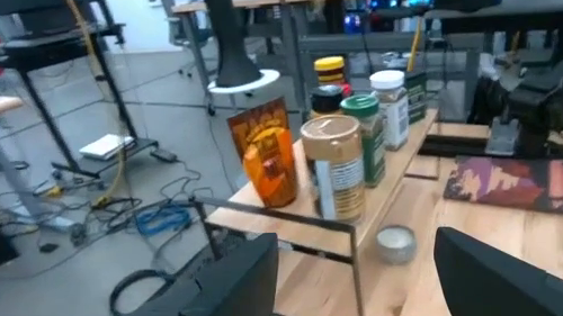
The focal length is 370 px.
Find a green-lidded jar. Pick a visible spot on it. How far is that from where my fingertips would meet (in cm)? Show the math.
Where the fingertips would meet: pixel (357, 250), depth ≈ 11.0 cm
Green-lidded jar: pixel (359, 106), depth ≈ 40.8 cm
Ahead = object depth − fingertip depth = 40.8 − 11.0 = 29.8 cm
Right of the fingertips ≈ 3.0 cm
Down from the fingertips ≈ -10.9 cm
Total distance = √(ahead² + right² + down²) = √(29.8² + 3.0² + (-10.9)²) = 31.9 cm
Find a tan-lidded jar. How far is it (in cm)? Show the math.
Location: (329, 132)
Edge pixels: (308, 171), (362, 166)
Span in pixels = √((362 − 308)² + (171 − 166)²) = 54 px
Real span ≈ 5.3 cm
Depth = focal length × real span ÷ span in pixels = 370 × 5.3 ÷ 54 = 36.3 cm
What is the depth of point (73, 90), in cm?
447.8
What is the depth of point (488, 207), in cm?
62.8
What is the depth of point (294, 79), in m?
2.890
